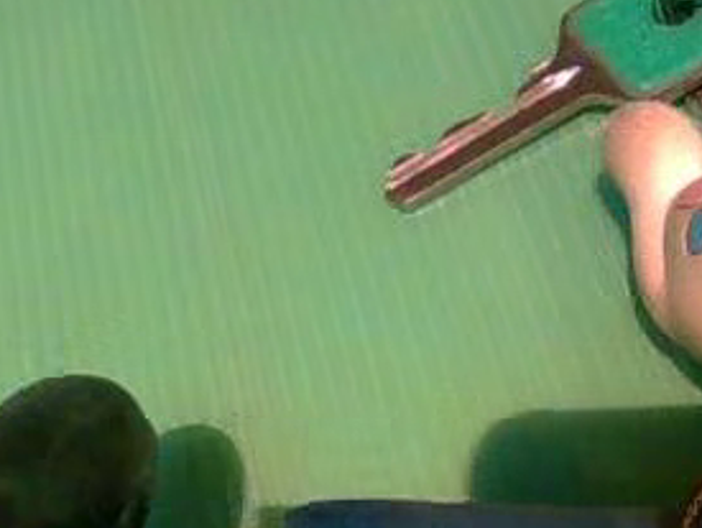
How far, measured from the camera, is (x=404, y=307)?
0.126 meters

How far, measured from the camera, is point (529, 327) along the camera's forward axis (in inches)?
4.77

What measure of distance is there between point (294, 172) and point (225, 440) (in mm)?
38

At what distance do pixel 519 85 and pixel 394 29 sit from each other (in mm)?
20

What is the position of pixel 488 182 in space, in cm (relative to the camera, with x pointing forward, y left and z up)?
(13.2, -1.8, 1.0)

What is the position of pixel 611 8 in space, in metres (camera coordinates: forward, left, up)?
(0.131, -0.033, 0.032)

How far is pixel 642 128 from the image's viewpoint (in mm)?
112

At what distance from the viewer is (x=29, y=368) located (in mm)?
133

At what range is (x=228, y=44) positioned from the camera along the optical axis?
15.1cm

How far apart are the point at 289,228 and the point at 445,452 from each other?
37 millimetres

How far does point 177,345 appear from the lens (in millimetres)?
130

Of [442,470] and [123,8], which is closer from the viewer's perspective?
[442,470]

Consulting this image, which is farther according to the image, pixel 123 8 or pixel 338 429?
pixel 123 8

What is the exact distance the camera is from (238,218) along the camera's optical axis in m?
0.137

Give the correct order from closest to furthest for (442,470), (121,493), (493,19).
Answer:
(121,493) < (442,470) < (493,19)

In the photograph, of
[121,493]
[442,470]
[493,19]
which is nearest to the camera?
[121,493]

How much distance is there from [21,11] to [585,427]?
0.346 feet

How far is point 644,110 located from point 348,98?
44 mm

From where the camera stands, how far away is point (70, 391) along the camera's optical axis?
0.311 ft

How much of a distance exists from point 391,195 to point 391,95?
0.017 meters

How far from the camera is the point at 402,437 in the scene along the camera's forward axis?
11.8 centimetres

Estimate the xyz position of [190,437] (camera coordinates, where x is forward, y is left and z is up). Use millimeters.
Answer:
(123, 19, -21)
